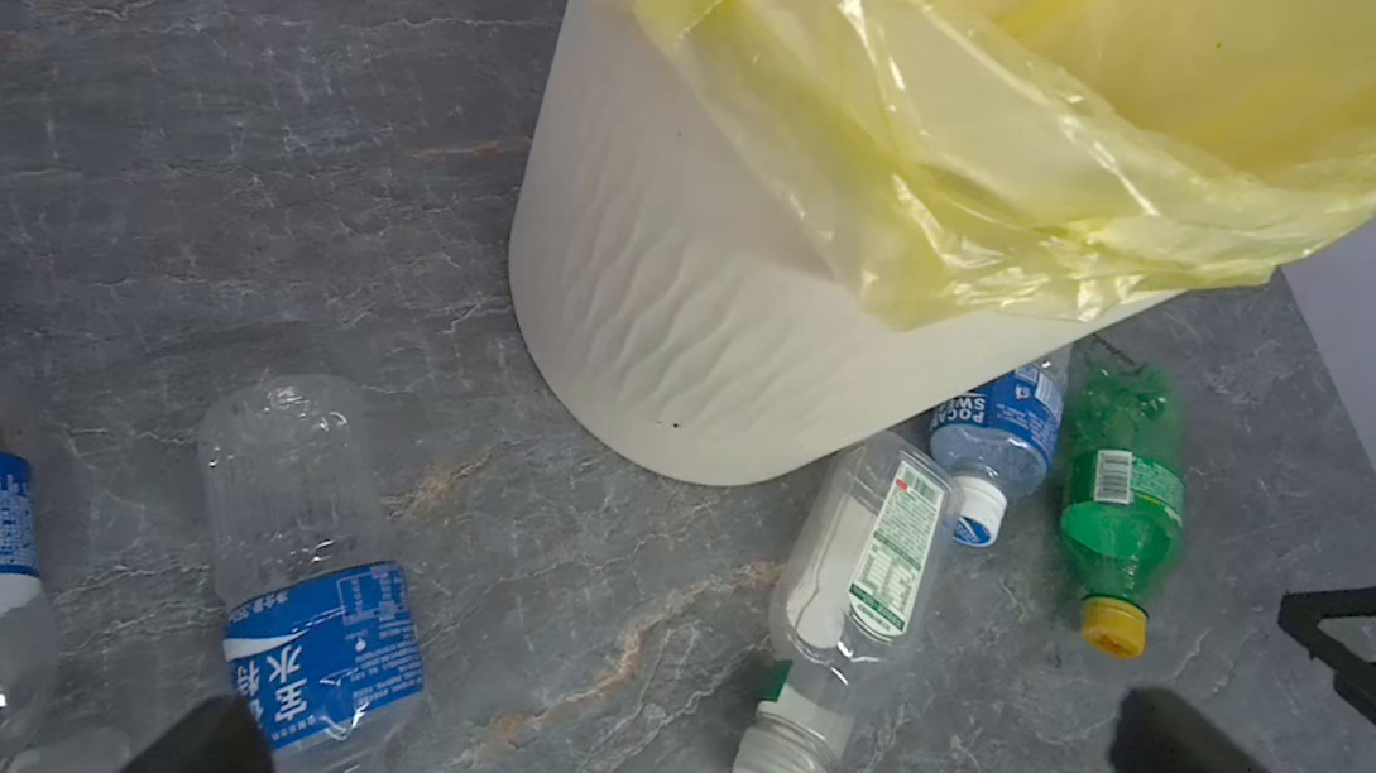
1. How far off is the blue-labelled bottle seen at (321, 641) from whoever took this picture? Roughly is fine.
293 mm
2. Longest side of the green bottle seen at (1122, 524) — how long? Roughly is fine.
159 mm
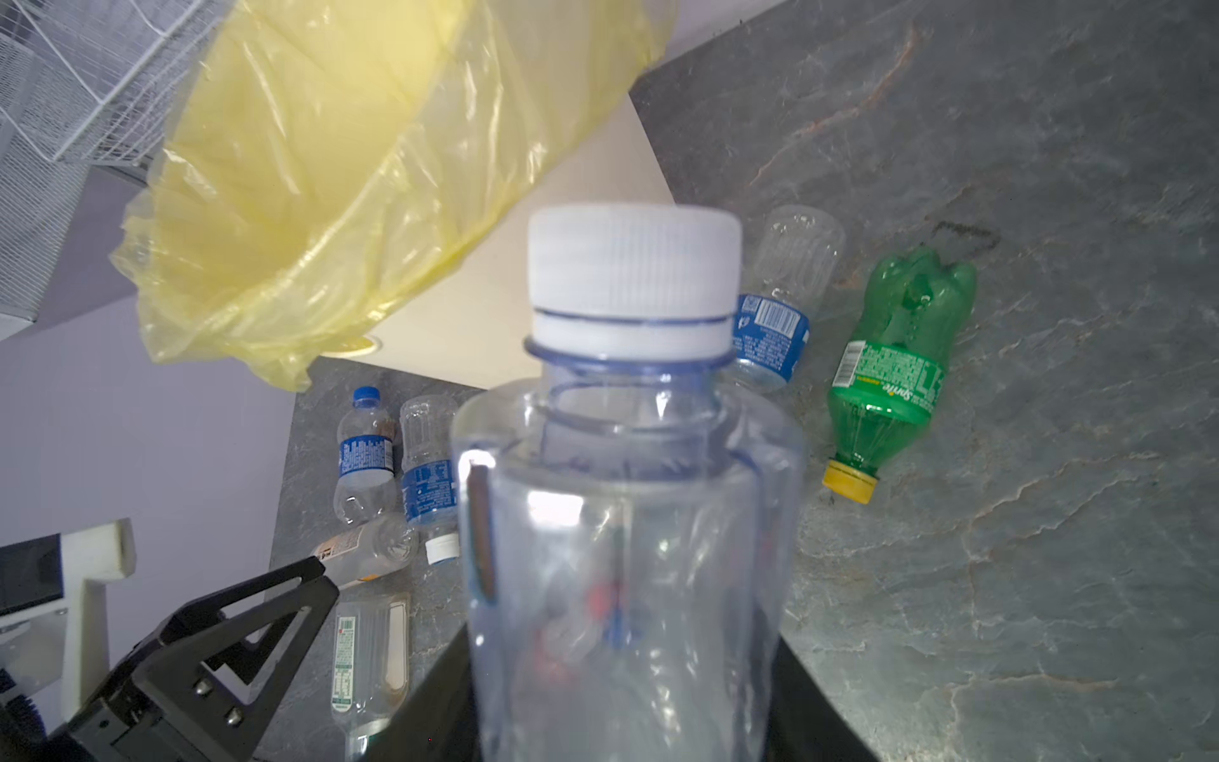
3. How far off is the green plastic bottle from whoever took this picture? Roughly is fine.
276 mm
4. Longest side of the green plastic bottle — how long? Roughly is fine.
160 mm
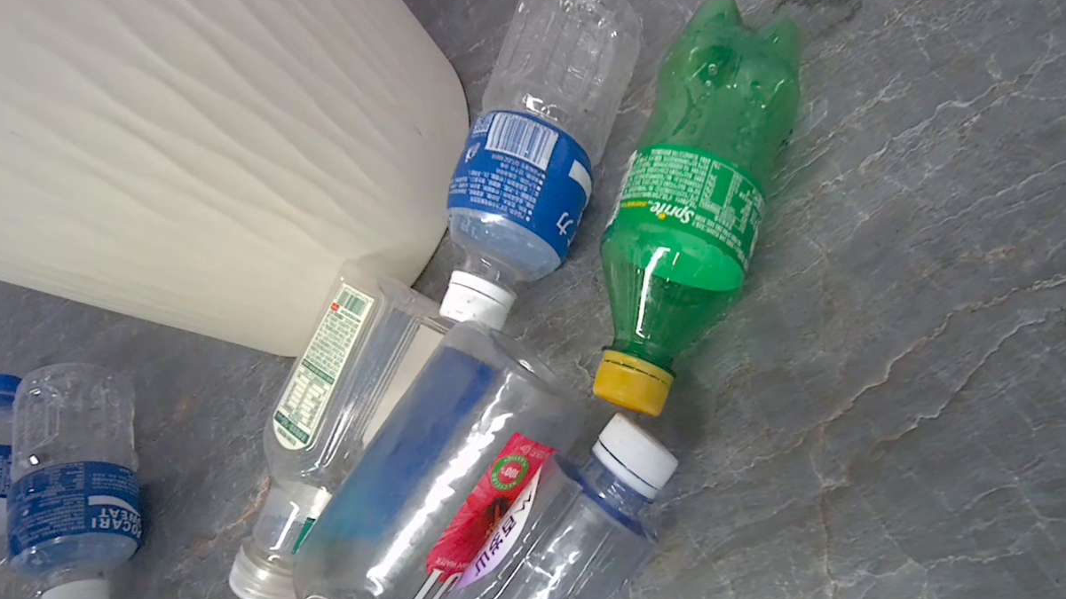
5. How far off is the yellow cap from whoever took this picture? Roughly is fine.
233 mm
